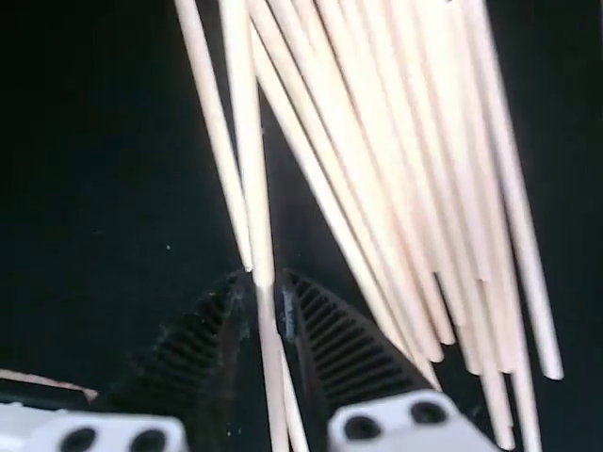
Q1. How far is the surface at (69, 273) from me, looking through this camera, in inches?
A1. approx. 5.6 in

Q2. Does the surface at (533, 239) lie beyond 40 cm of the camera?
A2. no

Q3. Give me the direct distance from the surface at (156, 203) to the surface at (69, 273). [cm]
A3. approx. 3.8 cm

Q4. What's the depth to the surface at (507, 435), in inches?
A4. approx. 7.5 in

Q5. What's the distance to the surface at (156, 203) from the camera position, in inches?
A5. approx. 5.4 in

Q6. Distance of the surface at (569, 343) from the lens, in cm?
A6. approx. 18.0 cm

